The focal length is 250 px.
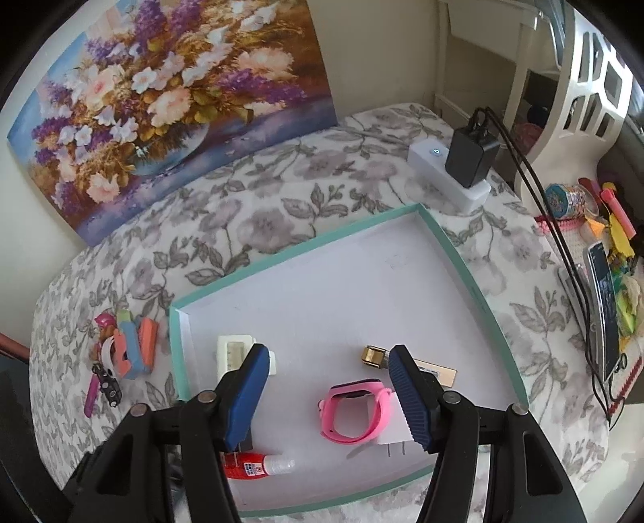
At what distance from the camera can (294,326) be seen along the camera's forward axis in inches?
9.18

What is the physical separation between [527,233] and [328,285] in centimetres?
26.4

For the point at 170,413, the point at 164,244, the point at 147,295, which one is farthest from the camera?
the point at 164,244

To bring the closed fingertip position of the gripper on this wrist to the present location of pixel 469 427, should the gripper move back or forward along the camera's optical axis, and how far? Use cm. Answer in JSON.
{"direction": "back", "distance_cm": 7.3}

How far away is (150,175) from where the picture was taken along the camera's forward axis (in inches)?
12.73

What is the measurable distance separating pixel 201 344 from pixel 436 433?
0.248m

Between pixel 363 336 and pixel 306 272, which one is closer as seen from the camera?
pixel 363 336

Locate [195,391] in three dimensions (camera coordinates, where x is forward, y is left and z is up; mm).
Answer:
(213, 135, -112)

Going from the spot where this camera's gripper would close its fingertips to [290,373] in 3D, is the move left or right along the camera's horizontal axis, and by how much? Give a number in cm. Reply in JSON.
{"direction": "left", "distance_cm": 3.4}

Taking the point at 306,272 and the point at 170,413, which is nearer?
the point at 170,413

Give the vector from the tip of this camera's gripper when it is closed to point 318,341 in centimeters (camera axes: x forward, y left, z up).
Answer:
(9.5, 0.8, -1.7)

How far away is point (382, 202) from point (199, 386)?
11.59 inches

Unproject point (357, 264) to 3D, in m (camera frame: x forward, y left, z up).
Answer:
(0.248, -0.031, 0.018)

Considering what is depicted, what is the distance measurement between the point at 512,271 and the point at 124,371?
0.453m

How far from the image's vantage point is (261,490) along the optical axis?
0.171m

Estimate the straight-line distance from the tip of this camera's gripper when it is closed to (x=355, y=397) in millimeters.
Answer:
97

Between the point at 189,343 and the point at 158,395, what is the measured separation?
0.085m

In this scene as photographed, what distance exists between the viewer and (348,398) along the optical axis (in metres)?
0.199

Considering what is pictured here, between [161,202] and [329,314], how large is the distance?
375 mm

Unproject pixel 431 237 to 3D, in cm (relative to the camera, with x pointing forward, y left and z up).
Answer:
(23.9, -11.0, 4.8)

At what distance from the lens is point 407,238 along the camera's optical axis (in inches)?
9.90

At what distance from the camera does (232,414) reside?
0.069m

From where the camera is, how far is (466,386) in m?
0.184

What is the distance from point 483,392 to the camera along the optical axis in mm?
178

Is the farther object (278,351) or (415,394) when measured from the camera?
(278,351)

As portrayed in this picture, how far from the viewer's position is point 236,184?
0.336 meters

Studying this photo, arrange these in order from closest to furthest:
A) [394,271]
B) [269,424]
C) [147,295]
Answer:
1. [269,424]
2. [394,271]
3. [147,295]
